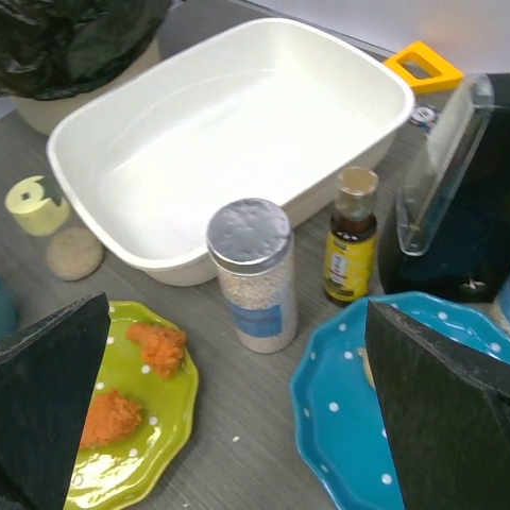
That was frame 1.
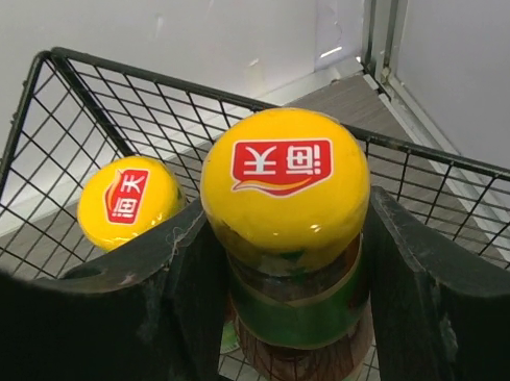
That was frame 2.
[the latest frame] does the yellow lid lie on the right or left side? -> Left
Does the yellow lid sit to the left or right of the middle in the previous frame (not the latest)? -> Left
